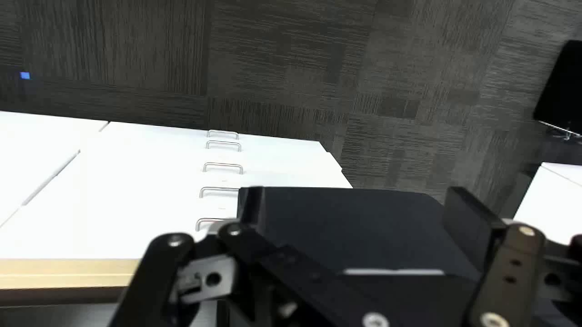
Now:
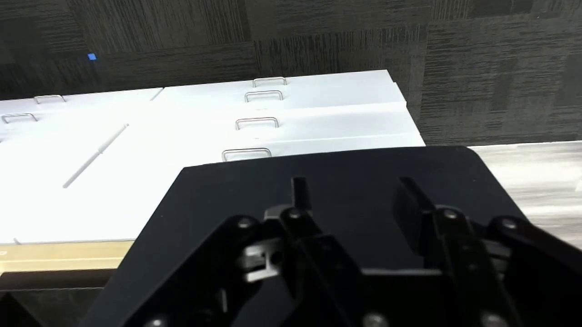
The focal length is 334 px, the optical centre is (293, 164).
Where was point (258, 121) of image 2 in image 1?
[225, 166]
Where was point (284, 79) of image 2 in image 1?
[237, 134]
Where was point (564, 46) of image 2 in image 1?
[433, 146]
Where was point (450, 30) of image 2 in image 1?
[364, 120]
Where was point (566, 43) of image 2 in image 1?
[434, 145]
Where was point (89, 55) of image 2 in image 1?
[22, 73]
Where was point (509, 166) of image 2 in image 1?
hidden
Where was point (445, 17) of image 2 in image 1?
[361, 110]
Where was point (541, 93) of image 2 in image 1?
[418, 178]
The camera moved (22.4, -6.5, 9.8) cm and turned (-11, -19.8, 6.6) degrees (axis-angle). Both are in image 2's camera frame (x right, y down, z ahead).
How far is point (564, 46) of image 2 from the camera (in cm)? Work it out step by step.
Match in image 1: (433, 146)
Lens distortion: small
Without the rotation = (433, 146) rotated by (11, 19.8, -6.6) degrees = (601, 37)
Shift in x = 601 - 564 = 37 px
Pixels from centre = 601 - 293 = 308 px
Depth = (focal length * move right - pixels from centre * move ahead) / shift = (334 * 22.4 - 308 * 9.8) / 37 = (7481.6 - 3018.4) / 37 = 4463.2 / 37 = 120.6 cm
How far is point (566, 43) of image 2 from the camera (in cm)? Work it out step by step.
Match in image 1: (434, 145)
Lens distortion: small
Without the rotation = (434, 145) rotated by (11, 19.8, -6.6) degrees = (603, 35)
Shift in x = 603 - 566 = 37 px
Pixels from centre = 603 - 293 = 310 px
Depth = (focal length * move right - pixels from centre * move ahead) / shift = (334 * 22.4 - 310 * 9.8) / 37 = (7481.6 - 3038) / 37 = 4443.6 / 37 = 120.1 cm
